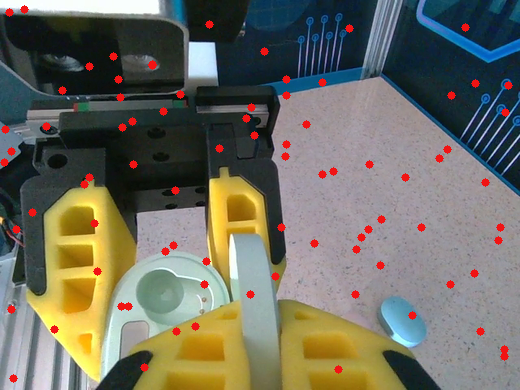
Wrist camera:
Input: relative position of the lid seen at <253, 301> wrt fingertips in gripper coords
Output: Left 3 millimetres; up 18 millimetres; back 13 millimetres
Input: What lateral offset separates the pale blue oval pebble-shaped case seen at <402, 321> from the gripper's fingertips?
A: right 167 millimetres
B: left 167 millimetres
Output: A
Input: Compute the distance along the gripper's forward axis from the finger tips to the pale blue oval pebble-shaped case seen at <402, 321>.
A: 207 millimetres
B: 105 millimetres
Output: A
